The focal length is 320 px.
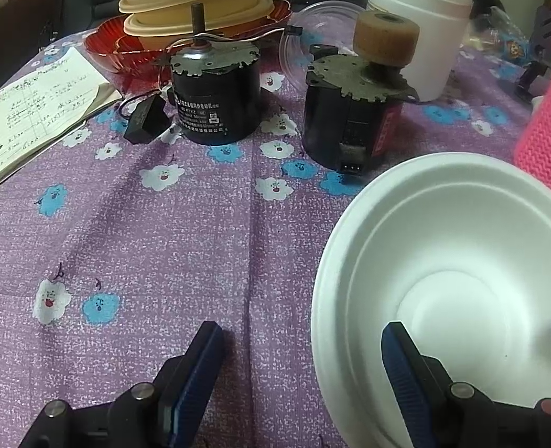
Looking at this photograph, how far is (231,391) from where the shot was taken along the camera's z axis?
0.11m

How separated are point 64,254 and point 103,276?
0.03m

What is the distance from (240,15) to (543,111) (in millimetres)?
231

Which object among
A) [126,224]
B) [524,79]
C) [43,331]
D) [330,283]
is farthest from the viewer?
[524,79]

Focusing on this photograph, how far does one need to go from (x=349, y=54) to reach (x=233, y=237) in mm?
124

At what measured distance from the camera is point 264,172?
17.8 centimetres

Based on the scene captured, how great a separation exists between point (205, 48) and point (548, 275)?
0.21 meters

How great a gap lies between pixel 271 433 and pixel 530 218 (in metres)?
0.14

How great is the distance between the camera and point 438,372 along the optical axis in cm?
7.6

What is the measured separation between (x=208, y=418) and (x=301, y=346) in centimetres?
4.6

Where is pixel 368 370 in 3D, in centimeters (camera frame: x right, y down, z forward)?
(3.0, 4.8, 9.5)

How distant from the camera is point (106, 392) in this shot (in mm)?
106

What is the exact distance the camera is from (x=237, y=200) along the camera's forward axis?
165mm

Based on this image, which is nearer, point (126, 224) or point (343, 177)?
point (126, 224)

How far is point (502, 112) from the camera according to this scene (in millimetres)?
237

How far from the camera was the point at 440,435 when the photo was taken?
0.06 metres

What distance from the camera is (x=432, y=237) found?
0.12 m

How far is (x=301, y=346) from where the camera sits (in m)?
0.12

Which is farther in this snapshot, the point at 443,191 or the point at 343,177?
the point at 343,177

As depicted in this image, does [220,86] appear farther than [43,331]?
Yes

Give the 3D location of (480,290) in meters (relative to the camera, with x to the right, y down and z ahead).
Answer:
(0.092, 0.029, 0.123)

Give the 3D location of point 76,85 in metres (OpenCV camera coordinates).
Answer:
(-0.193, -0.135, 0.247)

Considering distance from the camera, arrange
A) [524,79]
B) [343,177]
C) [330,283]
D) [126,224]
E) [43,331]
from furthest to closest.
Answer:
[524,79] > [343,177] > [126,224] > [43,331] > [330,283]
